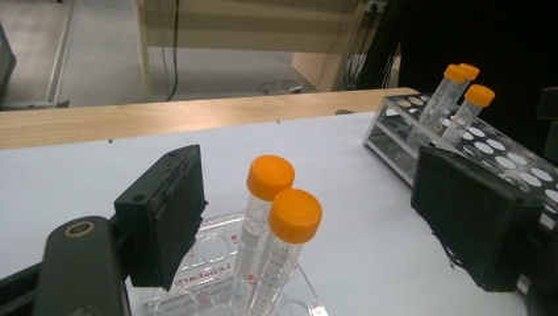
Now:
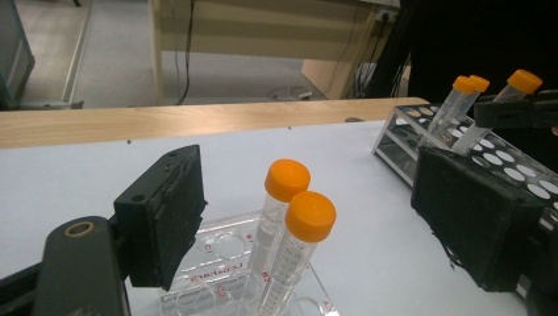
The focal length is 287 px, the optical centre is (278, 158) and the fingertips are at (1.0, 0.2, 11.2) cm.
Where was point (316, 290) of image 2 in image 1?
[305, 290]
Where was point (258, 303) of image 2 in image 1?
[246, 306]
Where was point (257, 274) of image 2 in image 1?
[242, 277]
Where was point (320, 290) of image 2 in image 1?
[309, 290]
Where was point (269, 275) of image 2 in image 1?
[254, 278]
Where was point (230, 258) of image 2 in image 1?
[215, 261]
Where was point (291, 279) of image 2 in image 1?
[279, 281]
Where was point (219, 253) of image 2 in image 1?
[202, 256]
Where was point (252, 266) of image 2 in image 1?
[239, 267]
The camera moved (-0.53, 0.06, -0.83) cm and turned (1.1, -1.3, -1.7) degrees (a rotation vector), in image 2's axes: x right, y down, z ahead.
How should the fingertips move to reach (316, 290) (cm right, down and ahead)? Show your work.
Match in image 1: (305, 290)
Lens distortion: small
Without the rotation = (305, 290) rotated by (-1.1, 1.3, 1.7) degrees = (308, 298)
Parallax in x = 308 - 316 = -8 px, too small to triangulate
Depth by eye ≈ 14.9 cm
Right of the camera = (x - centre x) × depth / focal length = (316 - 278) × 14.9 / 287 = 2.0 cm
Down from the camera = (y - centre y) × depth / focal length = (290 - 158) × 14.9 / 287 = 6.9 cm
Offset = (right, down, depth) - fingertips = (2.0, 6.9, 14.9) - (1.0, 0.2, 11.2) = (1.0, 6.7, 3.7) cm
Would the fingertips close on that exact spot? no
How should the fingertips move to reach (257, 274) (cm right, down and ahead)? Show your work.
Match in image 1: (242, 277)
Lens distortion: small
Without the rotation = (242, 277) rotated by (-1.1, 1.3, 1.7) degrees = (245, 282)
Parallax in x = 245 - 257 = -12 px
Pixels from centre = 245 - 278 = -33 px
Depth = (focal length × move right - pixels from centre × move ahead) / parallax = (287 × (-0.53) - (-33) × (-0.83)) / (-12) = (-152.11 - 27.39) / (-12) = -179.5 / (-12) = 15.0 cm
Right of the camera = (x - centre x) × depth / focal length = (257 - 278) × 15.0 / 287 = -1.1 cm
Down from the camera = (y - centre y) × depth / focal length = (274 - 158) × 15.0 / 287 = 6.1 cm
Offset = (right, down, depth) - fingertips = (-1.1, 6.1, 15.0) - (1.0, 0.2, 11.2) = (-2.1, 5.9, 3.8) cm
Would the fingertips close on that exact spot? no
